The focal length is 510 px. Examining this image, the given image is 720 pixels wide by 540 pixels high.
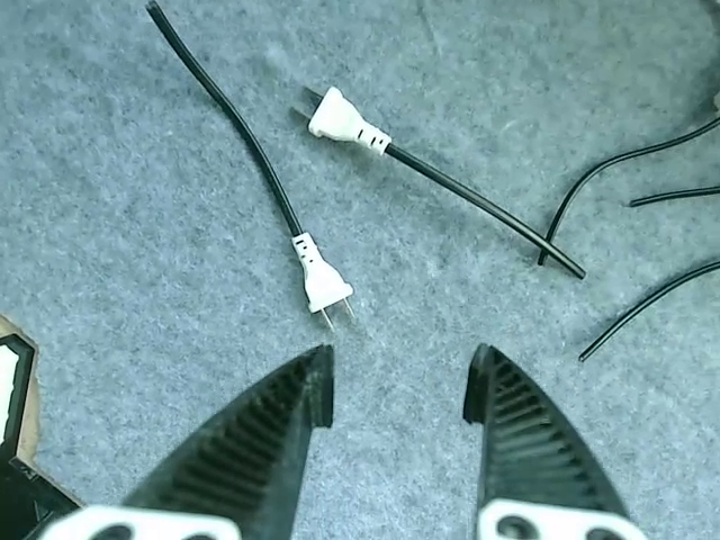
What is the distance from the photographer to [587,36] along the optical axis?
0.27 m

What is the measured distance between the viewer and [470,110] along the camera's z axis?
0.27 metres

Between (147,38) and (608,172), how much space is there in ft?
0.81

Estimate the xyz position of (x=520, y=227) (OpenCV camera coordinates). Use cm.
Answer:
(7.8, -2.2, 26.6)

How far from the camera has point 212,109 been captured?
0.835ft

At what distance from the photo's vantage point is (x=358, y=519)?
0.28 metres

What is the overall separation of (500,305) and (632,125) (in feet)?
0.39

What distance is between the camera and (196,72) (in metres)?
0.25

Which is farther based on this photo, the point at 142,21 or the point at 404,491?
the point at 404,491

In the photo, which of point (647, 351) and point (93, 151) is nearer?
point (93, 151)

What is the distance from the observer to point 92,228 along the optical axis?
255 millimetres

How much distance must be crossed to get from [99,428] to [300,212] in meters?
0.15

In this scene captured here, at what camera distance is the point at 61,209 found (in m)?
0.25

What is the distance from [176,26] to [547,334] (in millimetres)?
248

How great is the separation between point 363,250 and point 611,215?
0.14 m

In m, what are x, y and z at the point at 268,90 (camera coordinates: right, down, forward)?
(-0.051, -0.091, 0.256)

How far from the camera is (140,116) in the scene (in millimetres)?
252

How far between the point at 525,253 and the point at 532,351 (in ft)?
0.18

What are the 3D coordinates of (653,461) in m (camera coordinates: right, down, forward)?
(0.161, 0.109, 0.291)

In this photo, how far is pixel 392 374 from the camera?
27.5 centimetres

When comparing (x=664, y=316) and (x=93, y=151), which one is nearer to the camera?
(x=93, y=151)
